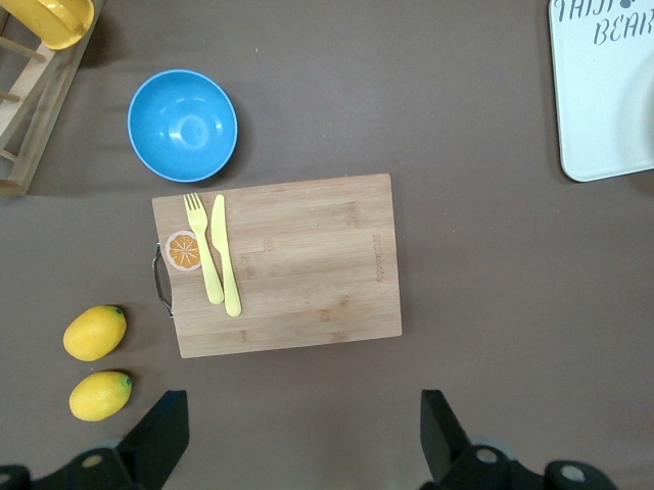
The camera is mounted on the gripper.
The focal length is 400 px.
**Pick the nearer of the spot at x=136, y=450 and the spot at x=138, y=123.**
The spot at x=136, y=450 is closer.

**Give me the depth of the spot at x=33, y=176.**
21.3 inches from the camera.

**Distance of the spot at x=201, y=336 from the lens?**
22.6 inches or so.

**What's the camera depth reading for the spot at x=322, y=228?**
I'd estimate 21.7 inches.

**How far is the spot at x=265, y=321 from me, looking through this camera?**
Somewhere near 22.6 inches.

